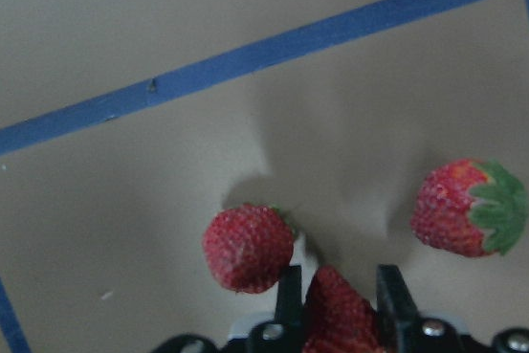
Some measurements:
Please say if the strawberry at column 471, row 210 is on the left or right of the tool.
[A] left
[B] right
B

